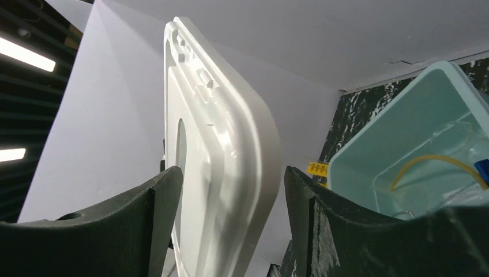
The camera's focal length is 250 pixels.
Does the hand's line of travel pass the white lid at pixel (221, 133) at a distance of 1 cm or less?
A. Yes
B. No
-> B
